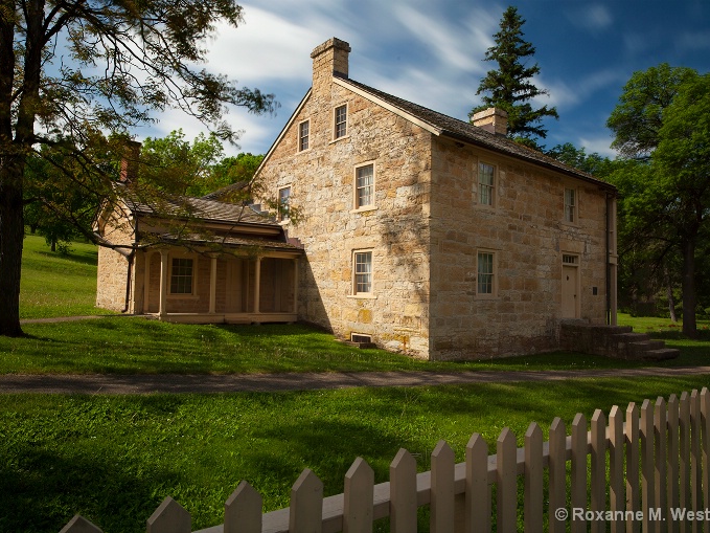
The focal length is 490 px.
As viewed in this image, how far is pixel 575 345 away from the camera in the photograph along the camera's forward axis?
1839 centimetres

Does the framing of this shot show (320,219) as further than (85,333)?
Yes

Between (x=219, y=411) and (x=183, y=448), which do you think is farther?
(x=219, y=411)

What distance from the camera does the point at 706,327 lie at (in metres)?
32.3

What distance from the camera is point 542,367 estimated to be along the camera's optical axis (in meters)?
14.5

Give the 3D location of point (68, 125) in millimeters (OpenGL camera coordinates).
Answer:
(-5994, 2951, -10052)

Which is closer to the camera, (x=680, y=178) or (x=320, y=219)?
(x=320, y=219)

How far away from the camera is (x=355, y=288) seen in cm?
1733

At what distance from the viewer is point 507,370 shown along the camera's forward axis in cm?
1351

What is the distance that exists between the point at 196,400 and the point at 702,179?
25.8m

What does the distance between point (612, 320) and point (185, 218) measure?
707 inches

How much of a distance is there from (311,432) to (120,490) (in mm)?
2387

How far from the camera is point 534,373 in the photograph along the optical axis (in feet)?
42.5

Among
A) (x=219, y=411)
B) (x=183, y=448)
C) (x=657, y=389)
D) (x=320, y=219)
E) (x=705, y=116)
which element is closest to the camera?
(x=183, y=448)

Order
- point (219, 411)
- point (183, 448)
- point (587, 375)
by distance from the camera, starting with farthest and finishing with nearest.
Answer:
point (587, 375) → point (219, 411) → point (183, 448)

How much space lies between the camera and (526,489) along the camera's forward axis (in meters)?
2.27

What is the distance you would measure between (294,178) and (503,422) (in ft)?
50.2

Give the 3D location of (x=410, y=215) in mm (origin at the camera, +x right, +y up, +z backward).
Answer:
(1725, 1601, -15318)

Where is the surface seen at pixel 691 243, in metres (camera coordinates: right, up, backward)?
(17.25, 1.18, -25.53)

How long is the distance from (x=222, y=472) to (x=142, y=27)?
32.0 feet

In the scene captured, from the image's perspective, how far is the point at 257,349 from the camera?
1354 centimetres

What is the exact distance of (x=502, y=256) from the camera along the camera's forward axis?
16.8 metres

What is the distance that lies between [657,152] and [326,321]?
739 inches
